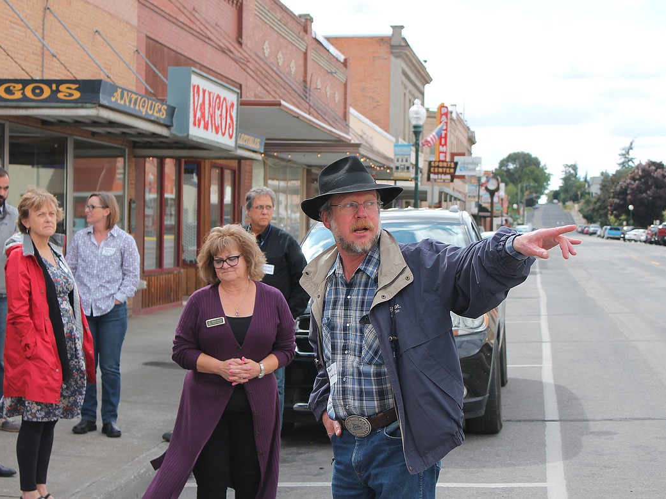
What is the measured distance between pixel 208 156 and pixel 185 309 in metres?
10.5

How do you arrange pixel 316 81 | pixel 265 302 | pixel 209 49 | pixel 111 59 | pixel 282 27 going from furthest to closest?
pixel 316 81 → pixel 282 27 → pixel 209 49 → pixel 111 59 → pixel 265 302

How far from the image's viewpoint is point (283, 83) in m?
22.4

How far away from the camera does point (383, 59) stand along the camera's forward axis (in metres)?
44.9

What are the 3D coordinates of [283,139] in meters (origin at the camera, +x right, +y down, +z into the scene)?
(-1.21, -2.64, 20.33)

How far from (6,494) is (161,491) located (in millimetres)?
1499

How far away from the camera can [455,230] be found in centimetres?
823

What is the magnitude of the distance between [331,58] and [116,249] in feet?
72.9

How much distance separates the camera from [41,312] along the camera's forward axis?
16.7ft

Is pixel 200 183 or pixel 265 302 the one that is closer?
pixel 265 302

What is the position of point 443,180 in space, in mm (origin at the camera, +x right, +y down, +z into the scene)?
(3458, -2159, 26298)

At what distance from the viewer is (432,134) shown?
33.3 m

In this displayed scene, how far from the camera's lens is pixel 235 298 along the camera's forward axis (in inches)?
183

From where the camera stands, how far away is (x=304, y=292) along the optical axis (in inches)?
249

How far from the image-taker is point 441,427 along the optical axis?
308 cm

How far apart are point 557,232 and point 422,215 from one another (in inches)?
224

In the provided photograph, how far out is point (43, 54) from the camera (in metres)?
11.5

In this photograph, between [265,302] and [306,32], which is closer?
[265,302]

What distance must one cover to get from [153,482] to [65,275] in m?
1.64

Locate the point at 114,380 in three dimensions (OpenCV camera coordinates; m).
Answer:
(-1.79, 1.07, 6.89)

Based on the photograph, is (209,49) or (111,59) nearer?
(111,59)

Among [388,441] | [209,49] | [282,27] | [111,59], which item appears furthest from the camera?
[282,27]

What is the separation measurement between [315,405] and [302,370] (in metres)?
3.24
